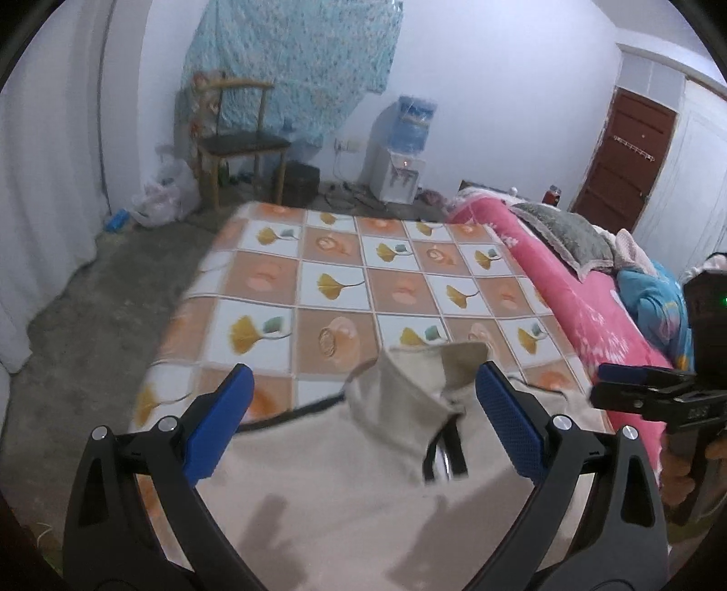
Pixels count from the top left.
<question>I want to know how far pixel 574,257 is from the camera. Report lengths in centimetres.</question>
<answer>55.5</answer>
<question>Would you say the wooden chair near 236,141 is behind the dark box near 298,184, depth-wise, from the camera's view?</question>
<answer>No.</answer>
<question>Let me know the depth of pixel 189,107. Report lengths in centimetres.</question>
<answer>120.6</answer>
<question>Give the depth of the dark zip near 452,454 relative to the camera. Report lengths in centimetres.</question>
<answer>22.0</answer>
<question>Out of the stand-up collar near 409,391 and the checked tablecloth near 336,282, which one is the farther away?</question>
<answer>checked tablecloth</answer>
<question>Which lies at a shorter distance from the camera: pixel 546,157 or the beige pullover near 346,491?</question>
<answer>beige pullover near 346,491</answer>
